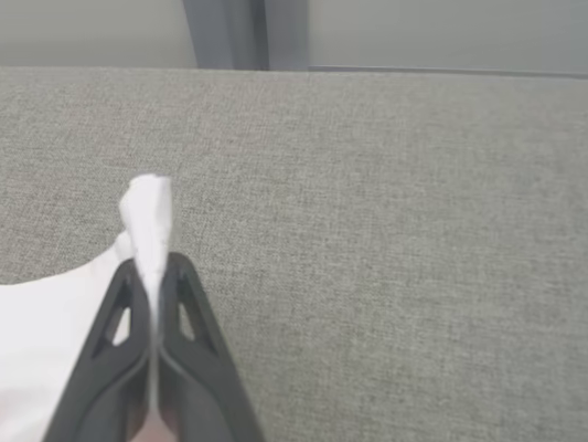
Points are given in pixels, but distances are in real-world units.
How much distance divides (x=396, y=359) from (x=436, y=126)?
88mm

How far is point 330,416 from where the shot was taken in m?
0.148

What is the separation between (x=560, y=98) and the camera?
212mm

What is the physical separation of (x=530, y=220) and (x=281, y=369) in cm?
8.6

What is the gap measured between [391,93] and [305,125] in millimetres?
35

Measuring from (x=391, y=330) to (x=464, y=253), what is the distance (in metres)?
0.033

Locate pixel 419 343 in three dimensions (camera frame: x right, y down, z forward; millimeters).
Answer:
(32, 33, 159)

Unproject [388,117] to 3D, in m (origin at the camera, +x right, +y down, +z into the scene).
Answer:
(0.032, -0.037, 0.210)

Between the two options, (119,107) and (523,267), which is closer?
(523,267)

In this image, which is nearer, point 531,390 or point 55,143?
point 531,390

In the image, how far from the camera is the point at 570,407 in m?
0.151

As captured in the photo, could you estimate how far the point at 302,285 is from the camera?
16.8cm

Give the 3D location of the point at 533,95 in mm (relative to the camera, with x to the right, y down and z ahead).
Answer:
(79, -43, 213)

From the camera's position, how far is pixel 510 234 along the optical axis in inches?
7.02

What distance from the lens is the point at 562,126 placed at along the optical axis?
0.666ft

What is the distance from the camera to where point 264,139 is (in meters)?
0.204

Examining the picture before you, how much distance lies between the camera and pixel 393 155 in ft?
0.650

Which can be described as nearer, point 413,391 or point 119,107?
point 413,391

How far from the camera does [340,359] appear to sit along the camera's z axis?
15.6 cm

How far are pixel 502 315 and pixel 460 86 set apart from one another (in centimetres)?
9.2

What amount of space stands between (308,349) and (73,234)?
89mm
